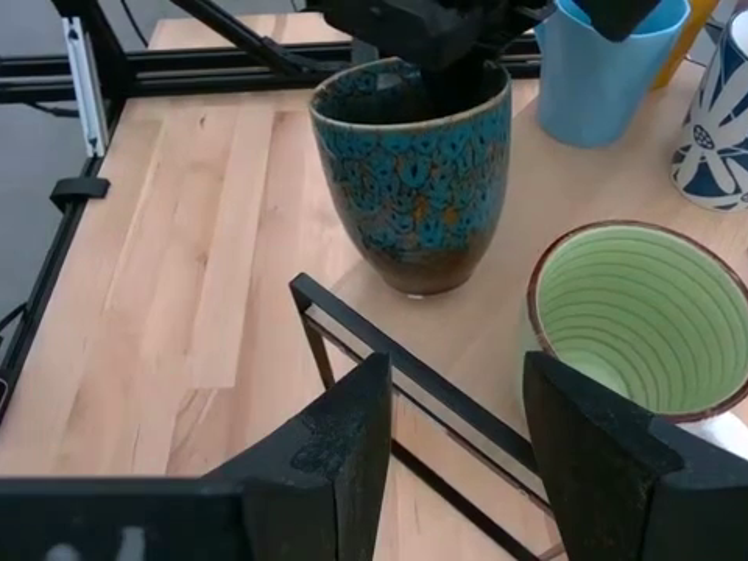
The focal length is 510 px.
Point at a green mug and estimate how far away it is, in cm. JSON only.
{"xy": [645, 318], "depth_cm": 23.2}
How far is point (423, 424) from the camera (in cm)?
42.5
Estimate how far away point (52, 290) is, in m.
0.497
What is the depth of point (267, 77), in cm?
65.3
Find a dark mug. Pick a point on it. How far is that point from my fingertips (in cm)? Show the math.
Where the fingertips would meet: pixel (463, 369), depth ≈ 10.9 cm
Dark mug: pixel (412, 172), depth ≈ 21.4 cm
Forward = object depth - fingertip depth = 21.4 - 10.9 = 10.5 cm
Right of the fingertips ≈ -1.1 cm
Down from the fingertips ≈ -6.6 cm
Distance = sqrt(forward^2 + right^2 + down^2) = sqrt(10.5^2 + (-1.1)^2 + (-6.6)^2) = 12.5 cm
